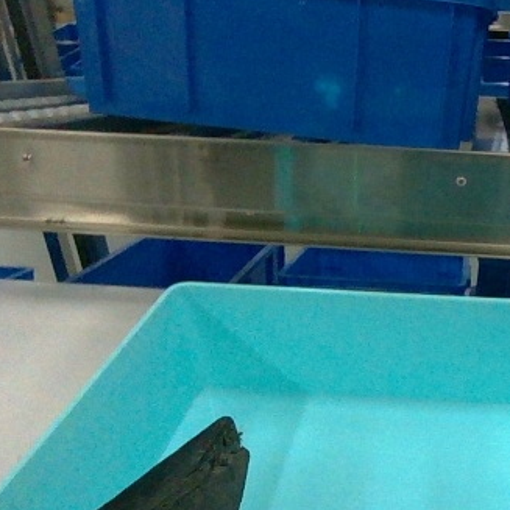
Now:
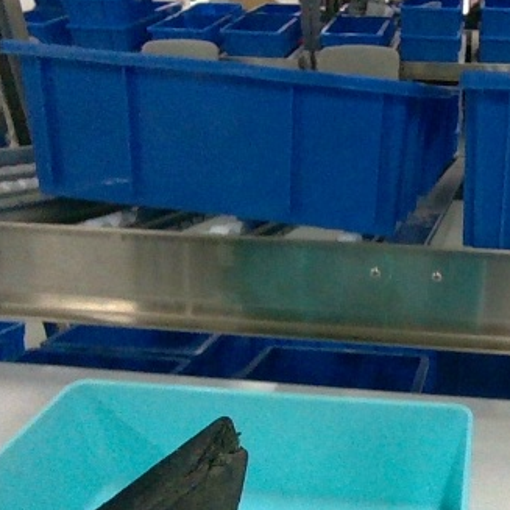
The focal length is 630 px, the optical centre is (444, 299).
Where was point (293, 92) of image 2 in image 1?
[361, 2]
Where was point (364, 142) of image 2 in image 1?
[432, 56]
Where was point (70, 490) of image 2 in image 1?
[178, 390]
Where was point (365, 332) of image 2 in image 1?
[449, 243]
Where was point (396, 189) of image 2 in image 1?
[462, 106]
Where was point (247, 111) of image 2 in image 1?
[311, 23]
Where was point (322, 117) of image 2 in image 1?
[389, 30]
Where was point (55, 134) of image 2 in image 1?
[105, 48]
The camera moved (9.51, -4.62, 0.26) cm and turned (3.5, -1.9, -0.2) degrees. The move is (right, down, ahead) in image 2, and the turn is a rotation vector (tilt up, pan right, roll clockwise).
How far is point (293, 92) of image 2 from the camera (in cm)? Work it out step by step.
In image 1: (361, 2)
Lens distortion: small
Corrected for the turn = (361, 2) rotated by (-3.5, 1.9, 0.2) degrees = (385, 49)
Parallax in x = 385 − 293 = 92 px
Pixels from centre = 385 − 444 = -59 px
Depth = (focal length × move right − pixels from centre × move ahead) / parallax = (630 × 9.51 − (-59) × 0.26) / 92 = (5991.3 − (-15.34)) / 92 = 6006.64 / 92 = 65.3 cm
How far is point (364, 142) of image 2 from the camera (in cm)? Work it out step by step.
In image 1: (432, 56)
Lens distortion: small
Corrected for the turn = (432, 56) rotated by (-3.5, 1.9, 0.2) degrees = (454, 99)
Parallax in x = 454 − 364 = 90 px
Pixels from centre = 454 − 444 = 10 px
Depth = (focal length × move right − pixels from centre × move ahead) / parallax = (630 × 9.51 − 10 × 0.26) / 90 = (5991.3 − 2.6) / 90 = 5988.7 / 90 = 66.5 cm
